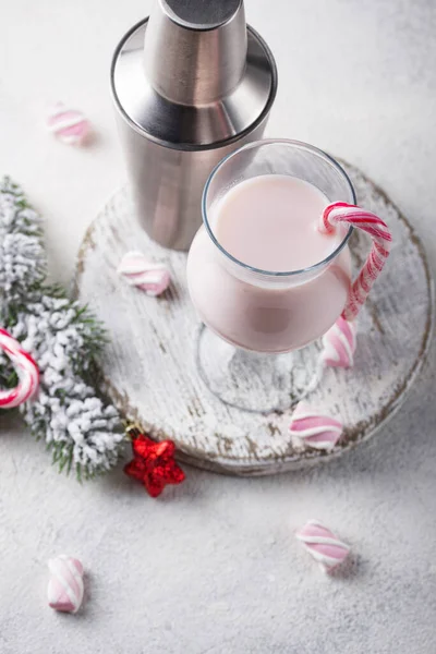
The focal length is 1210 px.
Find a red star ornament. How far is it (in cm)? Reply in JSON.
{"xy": [154, 464], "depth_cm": 68.8}
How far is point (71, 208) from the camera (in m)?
0.767
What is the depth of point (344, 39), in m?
0.824
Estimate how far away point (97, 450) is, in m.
0.676
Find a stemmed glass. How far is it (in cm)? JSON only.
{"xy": [266, 301], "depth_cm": 59.9}
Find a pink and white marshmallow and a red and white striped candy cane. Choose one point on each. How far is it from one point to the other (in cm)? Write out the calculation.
Pink and white marshmallow: pixel (65, 583), depth ≈ 67.9 cm
Red and white striped candy cane: pixel (374, 254), depth ≈ 59.0 cm
Difference across the image ≈ 24.1 cm
Depth difference = 67.9 - 59.0 = 8.9 cm
Total distance = √(difference across the image² + depth difference²) = √(24.1² + 8.9²) = 25.7 cm
